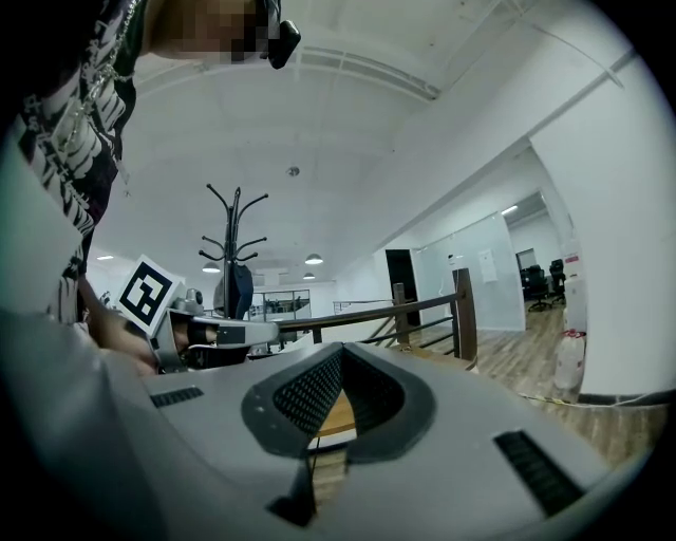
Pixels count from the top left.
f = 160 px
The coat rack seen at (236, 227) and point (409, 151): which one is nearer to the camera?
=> The coat rack seen at (236, 227), it seems.
